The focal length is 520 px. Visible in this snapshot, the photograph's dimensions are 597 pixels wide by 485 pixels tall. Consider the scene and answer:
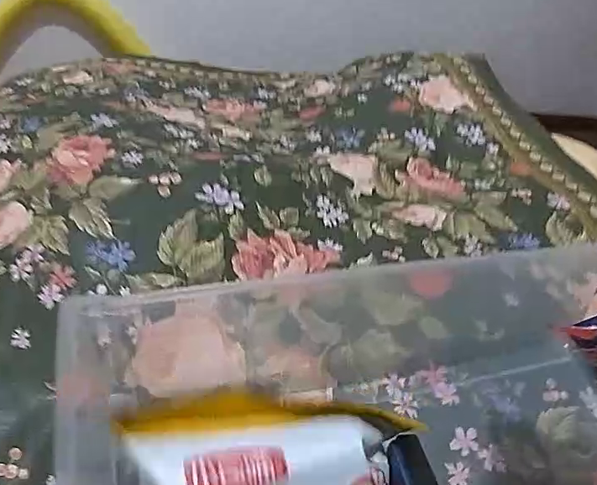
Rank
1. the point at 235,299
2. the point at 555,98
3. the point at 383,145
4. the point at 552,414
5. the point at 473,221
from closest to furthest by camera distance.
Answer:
the point at 235,299 < the point at 552,414 < the point at 473,221 < the point at 383,145 < the point at 555,98

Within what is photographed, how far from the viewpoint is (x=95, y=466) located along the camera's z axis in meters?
0.128

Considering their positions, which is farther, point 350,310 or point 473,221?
point 473,221

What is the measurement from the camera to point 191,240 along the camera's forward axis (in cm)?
27.6

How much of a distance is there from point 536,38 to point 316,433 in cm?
191.1

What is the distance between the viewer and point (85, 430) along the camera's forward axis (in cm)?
13.3

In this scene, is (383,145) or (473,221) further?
(383,145)

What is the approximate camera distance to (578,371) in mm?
250

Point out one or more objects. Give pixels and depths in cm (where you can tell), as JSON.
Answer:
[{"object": "floral cover", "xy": [213, 178], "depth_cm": 31.2}, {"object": "clear plastic bin", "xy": [96, 354]}]

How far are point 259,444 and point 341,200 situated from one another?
0.866 ft

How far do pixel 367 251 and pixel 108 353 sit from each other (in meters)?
0.170

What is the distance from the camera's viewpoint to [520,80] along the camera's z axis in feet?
5.707

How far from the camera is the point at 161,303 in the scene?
0.553 ft

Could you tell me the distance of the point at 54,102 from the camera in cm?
40.0

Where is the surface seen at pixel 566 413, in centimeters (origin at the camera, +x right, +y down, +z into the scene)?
(13.8, 8.3, 22.8)

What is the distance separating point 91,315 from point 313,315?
82 mm

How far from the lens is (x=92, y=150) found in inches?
12.58

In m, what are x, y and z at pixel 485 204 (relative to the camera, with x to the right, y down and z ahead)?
(0.135, -0.030, 0.357)
